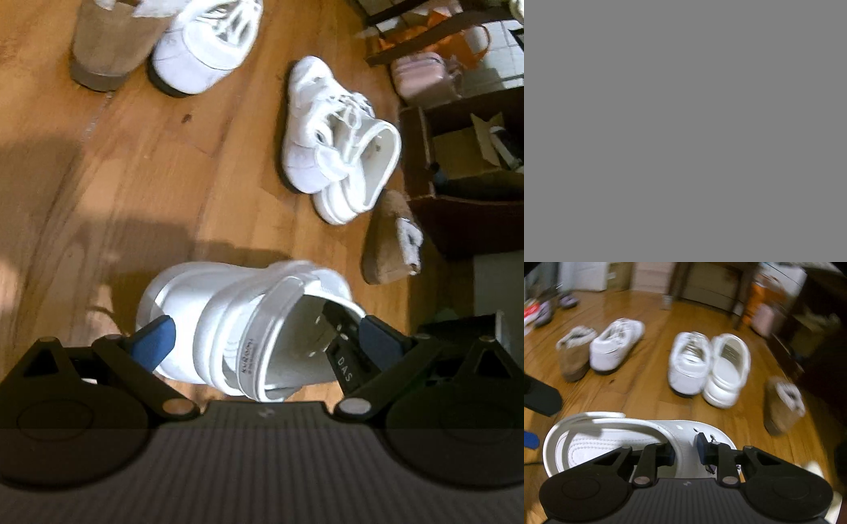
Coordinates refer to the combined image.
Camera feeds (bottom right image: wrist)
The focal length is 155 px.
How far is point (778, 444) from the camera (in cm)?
32.2
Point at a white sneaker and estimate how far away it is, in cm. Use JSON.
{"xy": [687, 365], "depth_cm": 32.2}
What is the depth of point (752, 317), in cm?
85.9
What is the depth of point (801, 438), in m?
0.357
